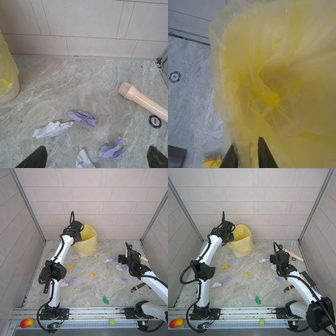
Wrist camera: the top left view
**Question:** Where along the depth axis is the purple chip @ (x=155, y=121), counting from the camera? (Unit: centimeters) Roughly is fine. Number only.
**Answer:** 30

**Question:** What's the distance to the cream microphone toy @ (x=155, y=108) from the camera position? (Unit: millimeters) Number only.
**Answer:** 298

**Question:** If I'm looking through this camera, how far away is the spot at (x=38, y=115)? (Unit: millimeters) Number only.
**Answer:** 332

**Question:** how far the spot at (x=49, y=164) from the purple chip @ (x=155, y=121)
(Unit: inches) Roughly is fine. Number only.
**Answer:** 13

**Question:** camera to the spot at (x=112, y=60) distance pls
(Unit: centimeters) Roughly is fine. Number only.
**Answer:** 47

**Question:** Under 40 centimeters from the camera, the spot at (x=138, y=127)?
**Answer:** yes

